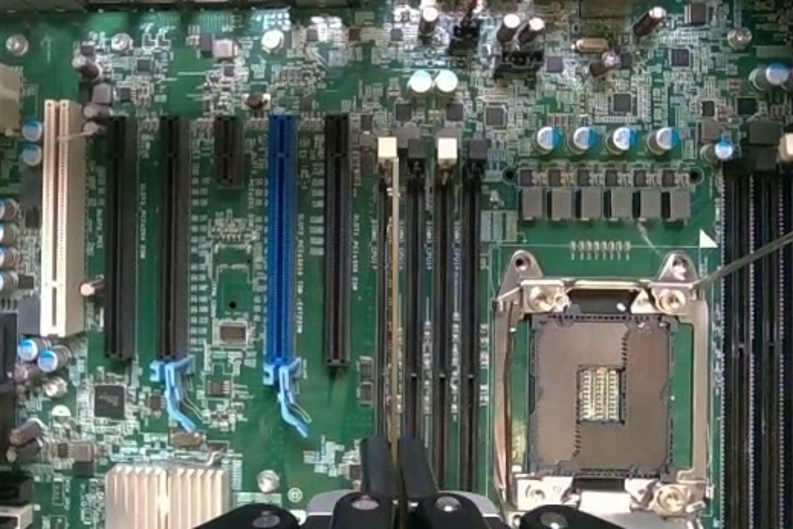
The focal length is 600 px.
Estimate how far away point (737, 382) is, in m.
0.211
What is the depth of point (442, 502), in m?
0.111
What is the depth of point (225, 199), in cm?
22.8
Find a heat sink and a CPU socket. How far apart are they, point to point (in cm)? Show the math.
Heat sink: pixel (168, 506), depth ≈ 21.9 cm
CPU socket: pixel (608, 384), depth ≈ 21.7 cm
Difference across the image ≈ 16.7 cm
Depth difference = 21.9 - 21.7 = 0.2 cm
Total distance = sqrt(difference across the image^2 + depth difference^2) = sqrt(16.7^2 + 0.2^2) = 16.7 cm
